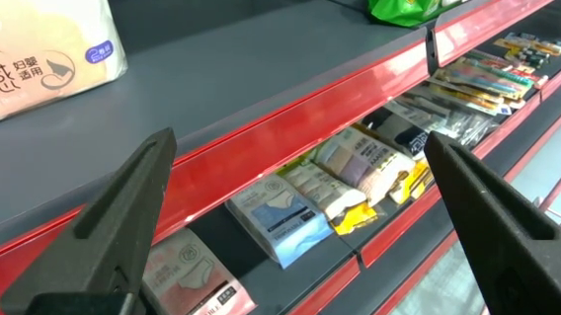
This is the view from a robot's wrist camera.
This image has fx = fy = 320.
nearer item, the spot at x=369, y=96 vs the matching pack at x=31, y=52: the matching pack at x=31, y=52
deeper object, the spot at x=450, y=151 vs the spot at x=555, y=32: the spot at x=555, y=32
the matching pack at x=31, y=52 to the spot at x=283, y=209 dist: 482 mm
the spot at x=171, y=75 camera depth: 269 mm
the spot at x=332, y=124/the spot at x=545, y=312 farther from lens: the spot at x=332, y=124
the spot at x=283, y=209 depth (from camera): 631 mm
